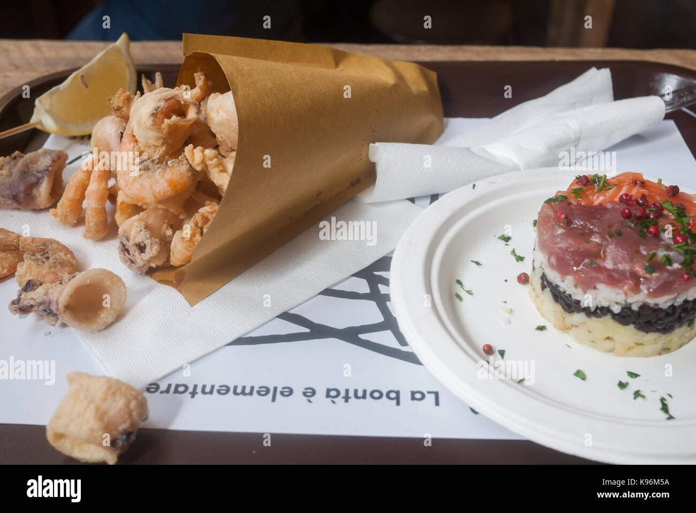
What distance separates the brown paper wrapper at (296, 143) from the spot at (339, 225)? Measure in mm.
About 66 millimeters
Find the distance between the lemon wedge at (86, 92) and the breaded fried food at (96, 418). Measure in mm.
About 241 millimeters
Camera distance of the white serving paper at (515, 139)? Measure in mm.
About 472 millimeters
